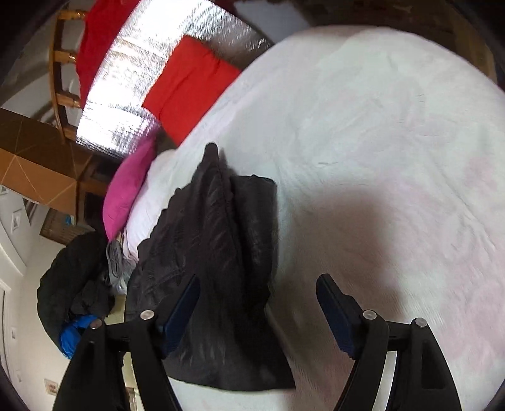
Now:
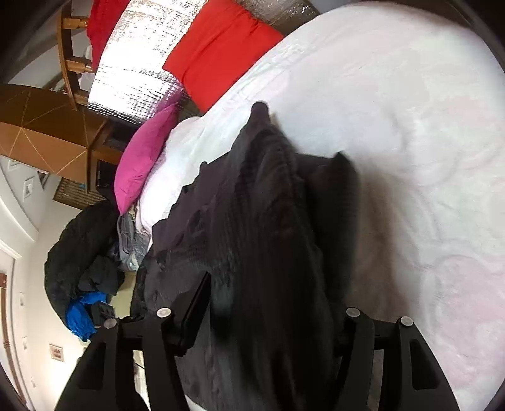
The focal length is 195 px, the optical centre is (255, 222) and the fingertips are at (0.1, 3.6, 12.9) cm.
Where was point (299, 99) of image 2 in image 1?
[240, 131]
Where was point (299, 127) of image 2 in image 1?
[237, 156]
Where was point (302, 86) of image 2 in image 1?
[244, 116]
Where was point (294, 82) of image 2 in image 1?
[238, 116]
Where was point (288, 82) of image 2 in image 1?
[234, 116]
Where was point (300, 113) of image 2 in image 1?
[239, 144]
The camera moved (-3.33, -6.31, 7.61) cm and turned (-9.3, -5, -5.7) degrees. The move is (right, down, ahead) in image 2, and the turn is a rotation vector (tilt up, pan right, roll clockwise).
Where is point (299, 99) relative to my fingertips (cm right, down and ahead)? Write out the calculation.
In image 1: (240, 131)
Lens distortion: too large to triangulate
Estimated depth ≈ 19.6 cm
Right of the camera ≈ 5.3 cm
Down from the camera ≈ -14.8 cm
Offset = (right, down, depth) − fingertips = (5.3, -14.8, 19.6) − (0.1, 3.6, 12.9) = (5.2, -18.4, 6.7) cm
Would closing now pinch that exact spot? no
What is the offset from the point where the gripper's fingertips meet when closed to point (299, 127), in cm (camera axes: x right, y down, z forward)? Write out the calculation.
In image 1: (237, 156)
Lens distortion: too large to triangulate
Estimated depth ≈ 18.6 cm
Right of the camera ≈ 4.6 cm
Down from the camera ≈ -10.1 cm
Offset = (right, down, depth) − fingertips = (4.6, -10.1, 18.6) − (0.1, 3.6, 12.9) = (4.5, -13.7, 5.7) cm
Would closing now pinch that exact spot? no
